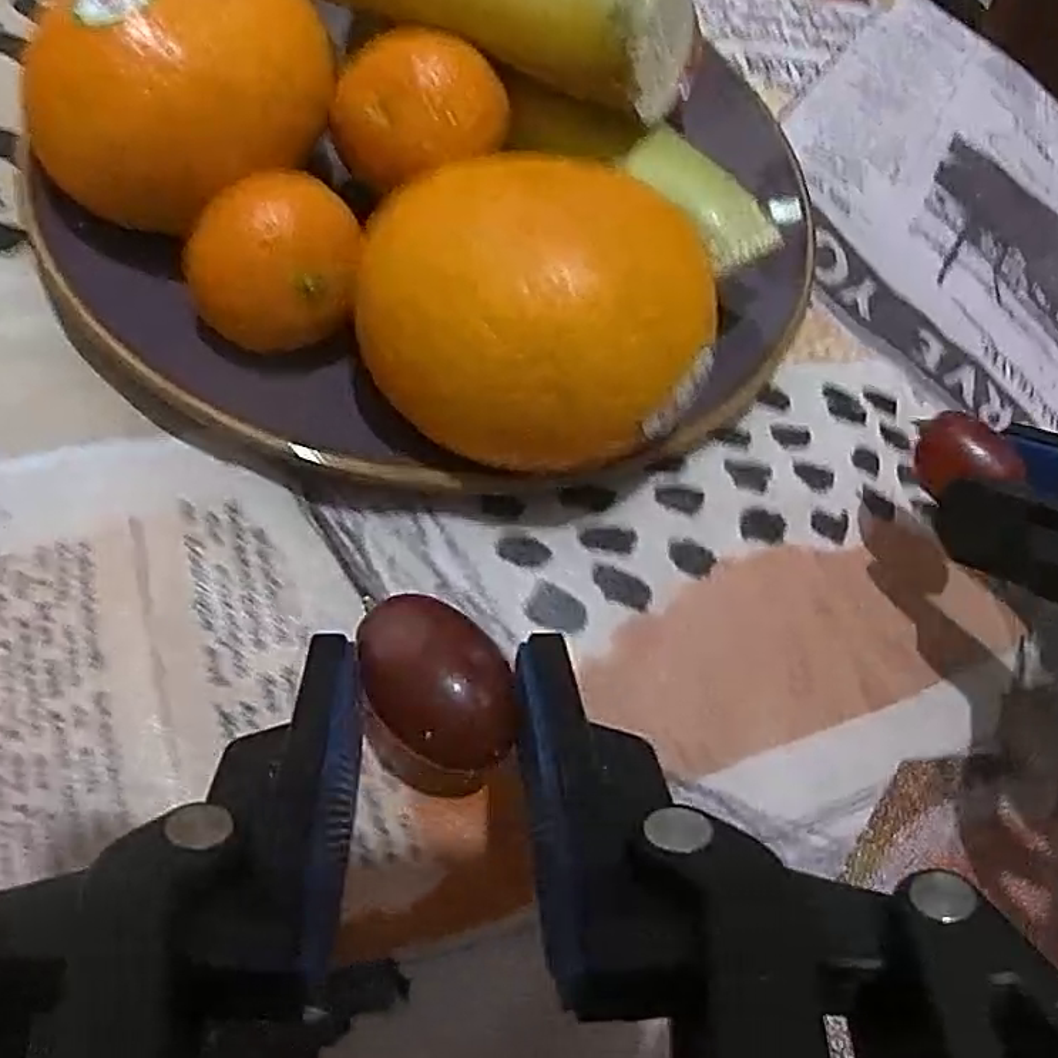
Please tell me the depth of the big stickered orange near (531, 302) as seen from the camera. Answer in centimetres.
I'd say 12.8 centimetres.

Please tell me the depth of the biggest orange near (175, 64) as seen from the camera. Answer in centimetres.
I'd say 14.0 centimetres.

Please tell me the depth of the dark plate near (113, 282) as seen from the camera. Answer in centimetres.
I'd say 15.8 centimetres.

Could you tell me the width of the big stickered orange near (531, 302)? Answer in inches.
Just about 2.3 inches.

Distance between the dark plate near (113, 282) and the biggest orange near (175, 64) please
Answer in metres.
Looks like 0.044 metres.

